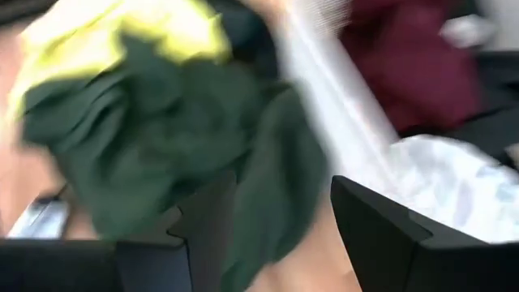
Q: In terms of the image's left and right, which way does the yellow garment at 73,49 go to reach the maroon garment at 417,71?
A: right
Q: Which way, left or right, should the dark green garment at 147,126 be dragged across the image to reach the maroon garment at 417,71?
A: right
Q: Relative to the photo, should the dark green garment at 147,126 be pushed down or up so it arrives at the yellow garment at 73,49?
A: up
